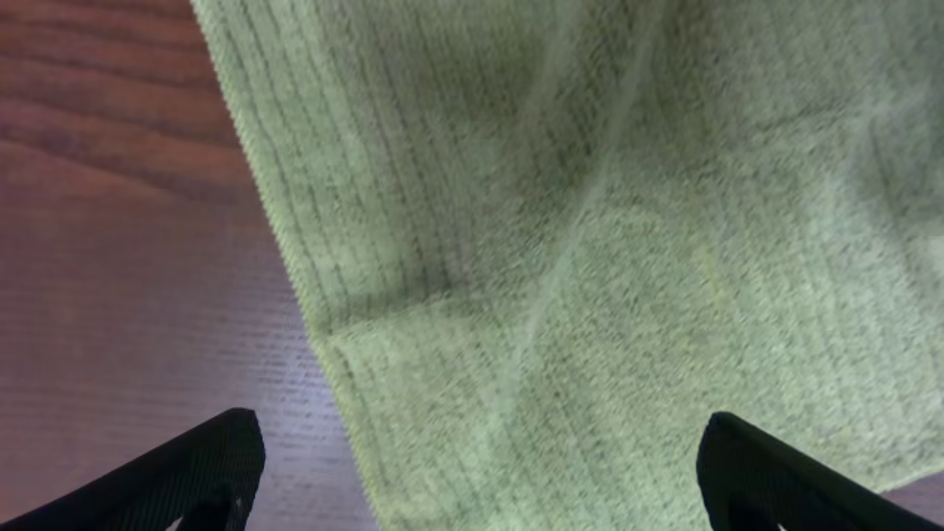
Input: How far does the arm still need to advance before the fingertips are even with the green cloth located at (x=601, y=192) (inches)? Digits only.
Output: 3.7
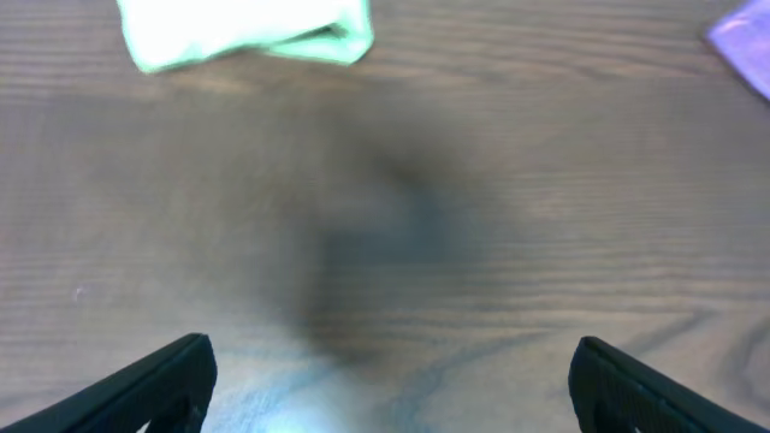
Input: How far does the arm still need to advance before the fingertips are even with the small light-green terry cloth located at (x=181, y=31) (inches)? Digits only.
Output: 8.6
